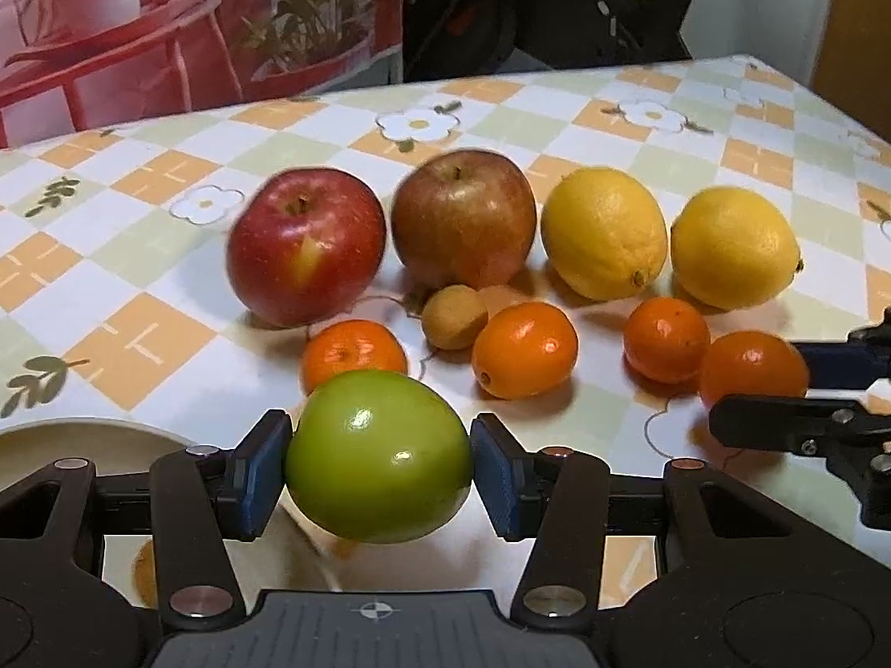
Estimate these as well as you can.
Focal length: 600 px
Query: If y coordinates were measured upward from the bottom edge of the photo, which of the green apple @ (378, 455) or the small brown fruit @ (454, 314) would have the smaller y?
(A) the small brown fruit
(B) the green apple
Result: (B)
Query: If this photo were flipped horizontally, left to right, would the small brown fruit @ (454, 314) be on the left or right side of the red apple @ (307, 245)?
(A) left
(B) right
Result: (A)
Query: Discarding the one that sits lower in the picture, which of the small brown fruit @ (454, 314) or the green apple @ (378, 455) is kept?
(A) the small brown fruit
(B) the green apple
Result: (A)
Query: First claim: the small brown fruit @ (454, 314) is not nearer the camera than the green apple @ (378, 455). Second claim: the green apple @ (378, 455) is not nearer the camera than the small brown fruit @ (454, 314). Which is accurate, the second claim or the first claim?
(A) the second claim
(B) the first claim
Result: (B)
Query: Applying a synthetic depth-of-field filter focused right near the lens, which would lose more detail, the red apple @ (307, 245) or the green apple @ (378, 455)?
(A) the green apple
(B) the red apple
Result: (B)
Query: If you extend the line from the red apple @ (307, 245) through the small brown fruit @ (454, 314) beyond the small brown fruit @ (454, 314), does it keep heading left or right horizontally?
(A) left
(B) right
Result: (B)
